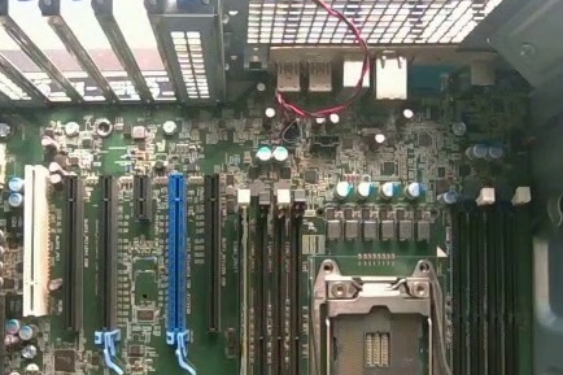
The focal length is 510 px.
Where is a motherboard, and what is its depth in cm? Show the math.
Location: (232, 279)
Endpoints: (7, 326), (529, 304)
Size in pixels = √((529 − 7)² + (326 − 304)²) = 522 px
Real size ≈ 30.6 cm
Distance from the camera = focal length × real size ÷ size in pixels = 510 × 30.6 ÷ 522 = 29.9 cm
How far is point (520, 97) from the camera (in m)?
0.303
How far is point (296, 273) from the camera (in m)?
0.300
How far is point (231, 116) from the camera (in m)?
0.305
